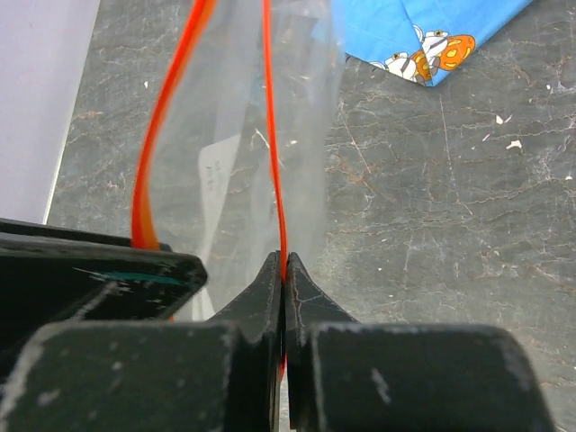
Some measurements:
Prompt: How far is the point at (465, 204) located from the point at (451, 49)? (Unit: cm) Return JSON.
Response: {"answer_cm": 13.6}

Prompt: The point at (451, 49) is less than 12 cm from camera, true? Return JSON.
Response: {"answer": false}

Prompt: From this vantage point, how far off is the point at (167, 208)? (Unit: cm) Return JSON.
Response: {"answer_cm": 44.5}

Prompt: What is the distance between the camera and the point at (397, 288)? (Unit: cm) Return JSON.
Response: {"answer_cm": 31.9}

Prompt: Which of the point at (465, 204) and the point at (121, 57) is at the front, depth-wise? Return JSON.
Response: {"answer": "point at (465, 204)"}

Prompt: Is the point at (517, 263) farther from the camera than the point at (16, 202)? Return JSON.
Response: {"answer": false}

Prompt: Length of the straight line joining the point at (397, 288) and the point at (16, 202)? (Unit: cm) Return JSON.
Response: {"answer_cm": 62.0}

